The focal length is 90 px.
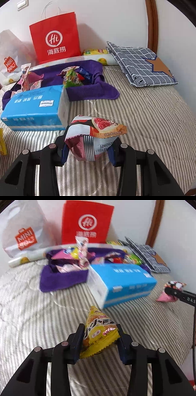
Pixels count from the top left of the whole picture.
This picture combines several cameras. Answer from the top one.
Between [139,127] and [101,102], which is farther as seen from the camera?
[101,102]

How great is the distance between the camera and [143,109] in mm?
207

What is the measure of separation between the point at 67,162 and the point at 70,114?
105 millimetres

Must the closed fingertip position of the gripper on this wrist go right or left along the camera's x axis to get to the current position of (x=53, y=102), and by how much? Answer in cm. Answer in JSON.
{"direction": "left", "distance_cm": 6.2}

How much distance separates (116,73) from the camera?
35.8 centimetres

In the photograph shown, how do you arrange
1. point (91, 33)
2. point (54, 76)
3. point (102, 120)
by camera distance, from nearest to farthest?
1. point (102, 120)
2. point (54, 76)
3. point (91, 33)

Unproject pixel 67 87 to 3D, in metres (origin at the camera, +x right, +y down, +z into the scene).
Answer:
(-0.070, -0.025, 0.208)

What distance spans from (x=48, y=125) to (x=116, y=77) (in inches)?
10.60

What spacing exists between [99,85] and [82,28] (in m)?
0.43

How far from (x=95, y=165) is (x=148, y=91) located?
254mm

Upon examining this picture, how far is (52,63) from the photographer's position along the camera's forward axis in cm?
36.0

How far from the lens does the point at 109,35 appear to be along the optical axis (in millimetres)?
464

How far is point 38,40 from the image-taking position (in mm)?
316

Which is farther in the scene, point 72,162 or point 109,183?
point 72,162

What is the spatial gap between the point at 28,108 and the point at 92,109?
5.43 inches

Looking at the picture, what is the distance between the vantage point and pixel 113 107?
0.699ft

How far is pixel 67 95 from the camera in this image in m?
0.21

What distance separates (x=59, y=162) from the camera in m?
0.06

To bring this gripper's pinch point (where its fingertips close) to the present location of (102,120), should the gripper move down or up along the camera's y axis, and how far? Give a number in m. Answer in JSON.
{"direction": "up", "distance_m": 0.025}

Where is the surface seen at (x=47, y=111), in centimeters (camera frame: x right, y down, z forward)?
(-7.9, 2.0, 13.0)

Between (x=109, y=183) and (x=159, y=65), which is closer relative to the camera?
(x=109, y=183)

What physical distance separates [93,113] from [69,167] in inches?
4.82

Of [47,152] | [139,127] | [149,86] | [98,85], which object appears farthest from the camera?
[149,86]

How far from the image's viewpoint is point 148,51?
0.41 meters

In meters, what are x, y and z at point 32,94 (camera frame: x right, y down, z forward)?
(-0.136, -0.010, 0.160)

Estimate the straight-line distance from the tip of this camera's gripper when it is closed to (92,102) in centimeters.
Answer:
10.5

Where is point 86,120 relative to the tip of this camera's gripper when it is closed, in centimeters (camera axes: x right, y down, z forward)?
(0.1, -2.5, -3.8)
